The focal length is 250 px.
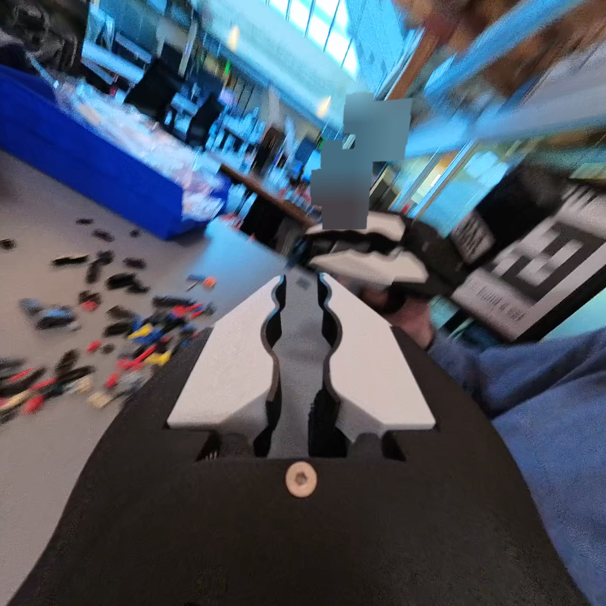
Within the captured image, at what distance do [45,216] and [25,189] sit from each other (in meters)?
0.06

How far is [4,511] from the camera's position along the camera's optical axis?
0.13 meters

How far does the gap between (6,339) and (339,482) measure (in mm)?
275

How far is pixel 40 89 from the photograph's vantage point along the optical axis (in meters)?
0.39

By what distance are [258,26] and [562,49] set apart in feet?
15.98

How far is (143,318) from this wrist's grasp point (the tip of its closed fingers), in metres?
0.22

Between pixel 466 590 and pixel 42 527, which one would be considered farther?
pixel 42 527

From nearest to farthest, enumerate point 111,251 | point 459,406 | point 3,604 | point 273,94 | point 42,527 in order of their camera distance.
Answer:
1. point 459,406
2. point 3,604
3. point 42,527
4. point 111,251
5. point 273,94

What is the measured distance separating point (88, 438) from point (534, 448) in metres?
0.35

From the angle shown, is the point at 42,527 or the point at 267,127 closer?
the point at 42,527

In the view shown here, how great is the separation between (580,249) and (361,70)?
6.37m

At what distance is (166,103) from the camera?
203.2 cm

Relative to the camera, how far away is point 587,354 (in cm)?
28.4

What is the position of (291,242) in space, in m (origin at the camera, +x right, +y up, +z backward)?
(-0.087, 0.469, -1.984)

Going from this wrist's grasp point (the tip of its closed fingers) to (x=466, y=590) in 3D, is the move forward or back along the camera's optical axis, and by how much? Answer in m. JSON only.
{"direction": "back", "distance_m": 0.114}

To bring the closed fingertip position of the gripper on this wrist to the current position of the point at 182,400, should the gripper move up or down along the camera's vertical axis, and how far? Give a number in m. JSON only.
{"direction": "down", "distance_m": 0.042}

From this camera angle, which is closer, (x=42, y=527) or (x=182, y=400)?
(x=182, y=400)

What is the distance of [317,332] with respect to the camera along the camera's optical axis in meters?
0.46

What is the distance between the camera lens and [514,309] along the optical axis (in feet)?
1.61

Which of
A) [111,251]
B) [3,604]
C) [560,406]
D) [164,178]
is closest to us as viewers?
[3,604]

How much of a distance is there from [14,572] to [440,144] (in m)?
5.85

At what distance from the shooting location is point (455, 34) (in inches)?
114.21

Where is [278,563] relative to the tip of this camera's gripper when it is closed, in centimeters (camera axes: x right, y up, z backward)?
(-0.4, -5.6, 11.2)

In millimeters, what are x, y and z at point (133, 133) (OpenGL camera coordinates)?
(-271, 272, -407)

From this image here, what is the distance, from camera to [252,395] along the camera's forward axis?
6.9 cm

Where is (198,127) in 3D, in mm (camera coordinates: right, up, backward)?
(-1145, 1928, -2791)

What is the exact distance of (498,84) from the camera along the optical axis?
309.2cm
